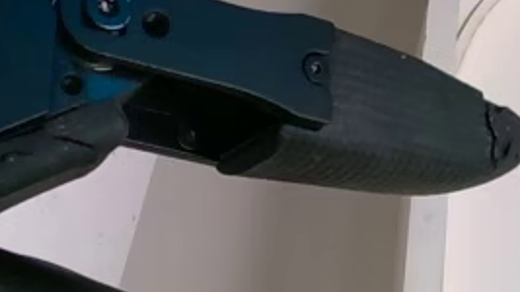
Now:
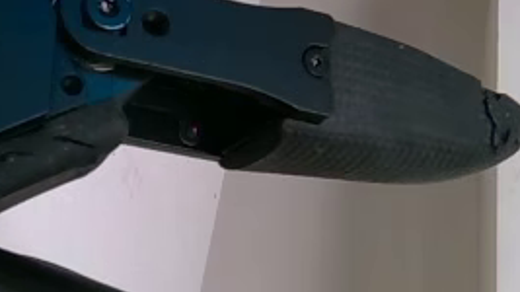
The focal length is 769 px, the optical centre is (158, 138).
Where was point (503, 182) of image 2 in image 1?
[411, 222]
